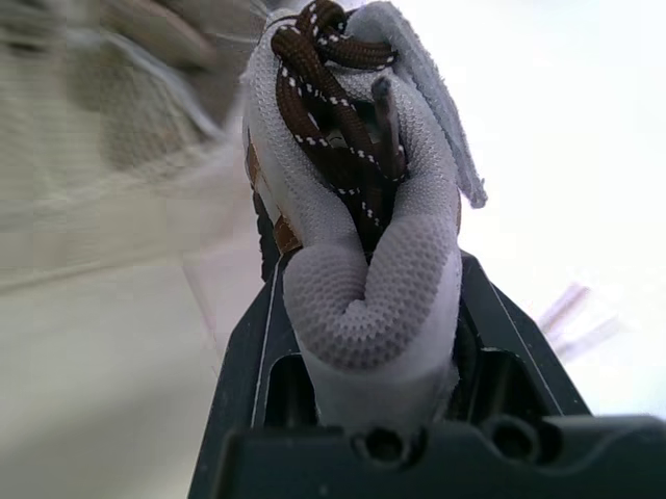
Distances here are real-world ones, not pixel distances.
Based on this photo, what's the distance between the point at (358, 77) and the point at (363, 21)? roughly 1.3 cm
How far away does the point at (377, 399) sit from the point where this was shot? roughly 6.1 cm
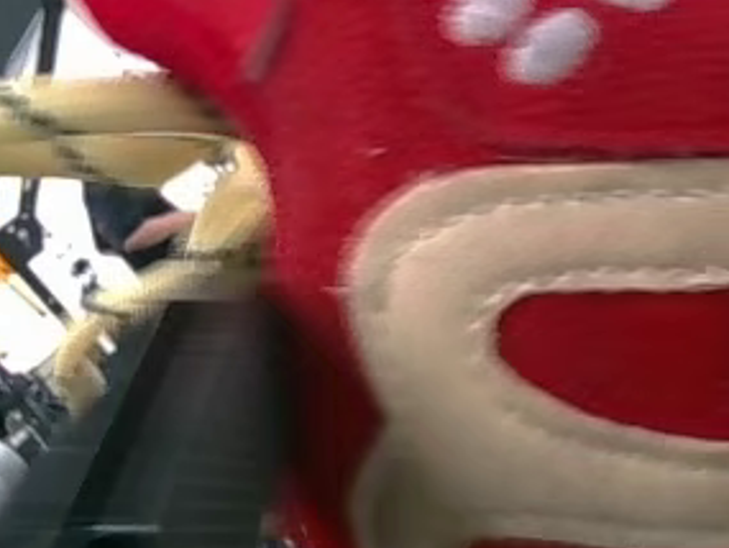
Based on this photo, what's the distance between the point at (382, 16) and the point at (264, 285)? roughly 2.9 cm
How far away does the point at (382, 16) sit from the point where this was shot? roughly 8.6 cm
